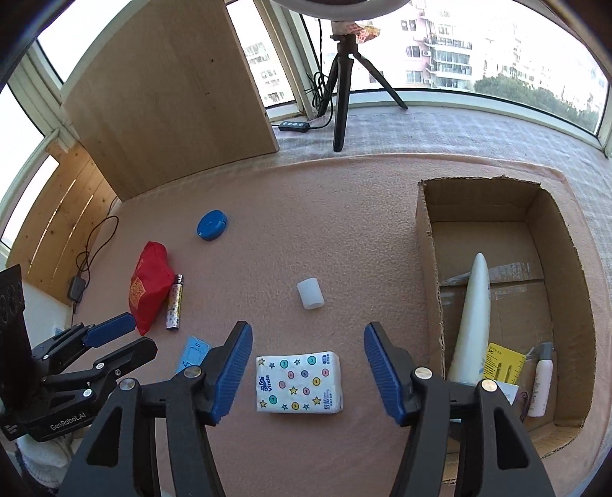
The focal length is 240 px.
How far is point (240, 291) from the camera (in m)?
0.273
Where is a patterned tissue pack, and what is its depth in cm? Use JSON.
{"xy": [299, 382], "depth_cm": 18.1}
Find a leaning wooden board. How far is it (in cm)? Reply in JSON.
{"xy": [172, 91], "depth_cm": 29.0}
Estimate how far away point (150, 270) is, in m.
0.277
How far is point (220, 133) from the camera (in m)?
0.365
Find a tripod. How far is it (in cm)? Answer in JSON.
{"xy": [344, 91], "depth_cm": 28.0}
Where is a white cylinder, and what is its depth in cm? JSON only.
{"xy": [311, 294], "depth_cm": 23.5}
